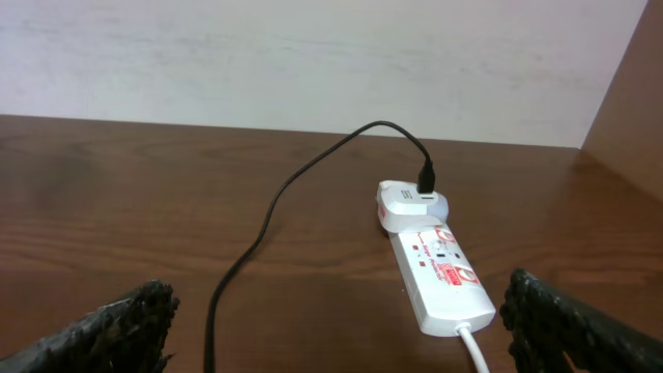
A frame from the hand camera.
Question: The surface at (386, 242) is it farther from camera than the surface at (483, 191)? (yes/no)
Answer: No.

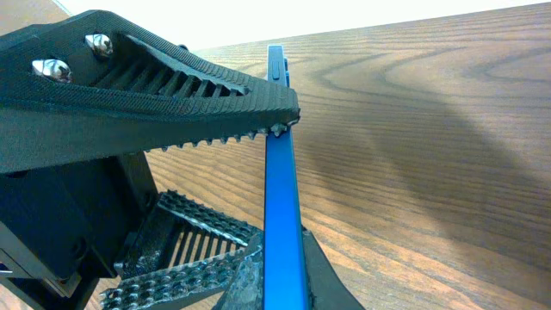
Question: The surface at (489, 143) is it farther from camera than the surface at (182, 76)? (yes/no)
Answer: Yes.

